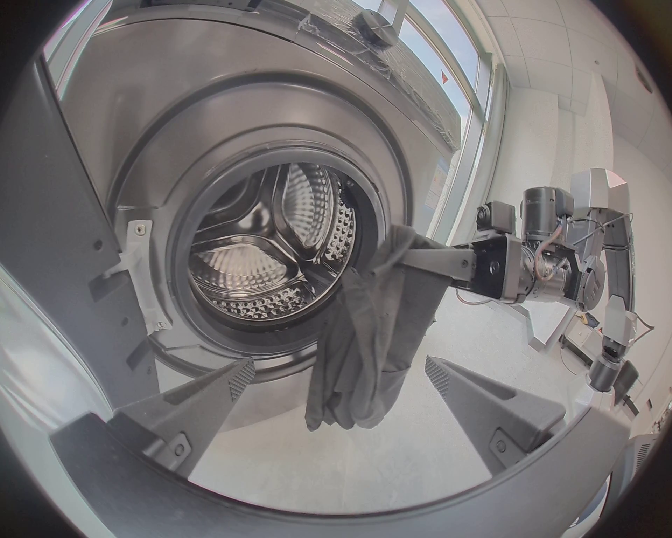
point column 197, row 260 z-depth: 40.8 cm
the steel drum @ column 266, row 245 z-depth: 49.4 cm
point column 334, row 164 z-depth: 19.1 cm
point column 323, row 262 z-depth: 60.8 cm
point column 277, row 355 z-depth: 29.2 cm
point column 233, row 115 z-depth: 11.7 cm
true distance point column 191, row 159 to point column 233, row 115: 5.4 cm
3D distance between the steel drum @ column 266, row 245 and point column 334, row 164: 36.5 cm
